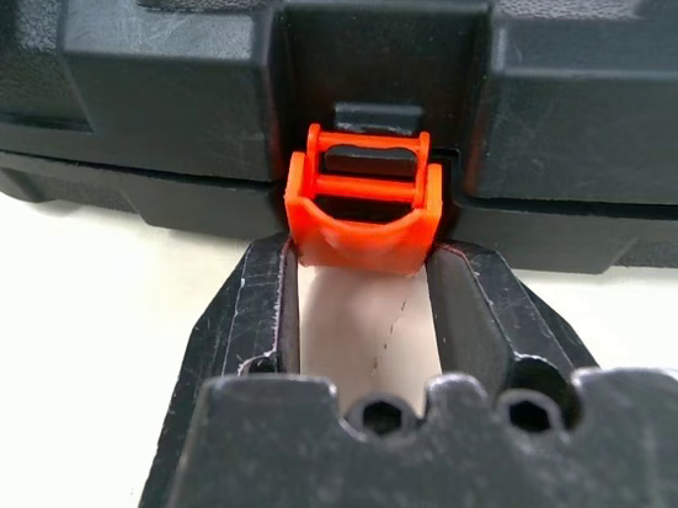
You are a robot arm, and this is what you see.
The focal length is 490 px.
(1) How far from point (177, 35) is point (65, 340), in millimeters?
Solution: Approximately 78 millimeters.
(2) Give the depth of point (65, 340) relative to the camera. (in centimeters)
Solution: Approximately 11.2 centimeters.
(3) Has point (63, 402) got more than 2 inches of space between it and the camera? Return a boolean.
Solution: True
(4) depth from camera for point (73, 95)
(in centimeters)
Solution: Approximately 8.2 centimeters.
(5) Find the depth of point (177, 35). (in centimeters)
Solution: Approximately 7.0 centimeters.
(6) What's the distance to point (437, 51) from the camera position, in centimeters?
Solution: Approximately 7.5 centimeters.
